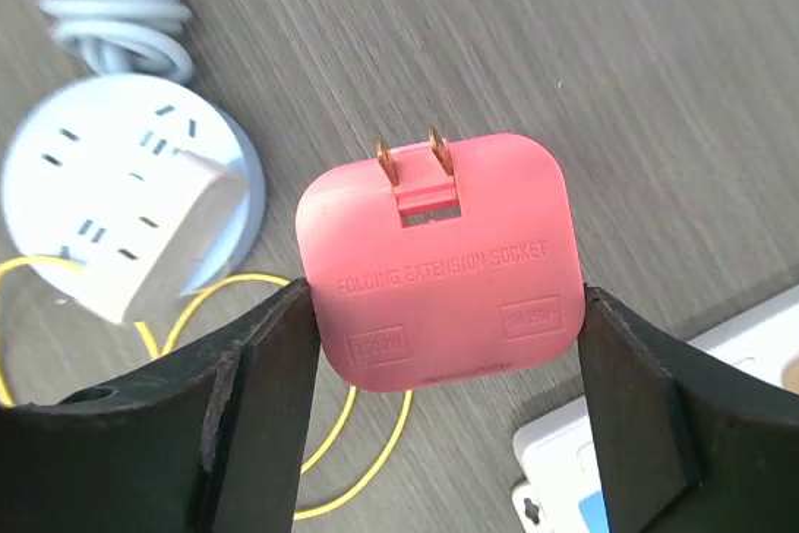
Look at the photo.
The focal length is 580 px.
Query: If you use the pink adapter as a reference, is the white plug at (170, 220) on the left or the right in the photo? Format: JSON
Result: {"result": "left"}
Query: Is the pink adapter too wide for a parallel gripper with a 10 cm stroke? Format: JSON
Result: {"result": false}
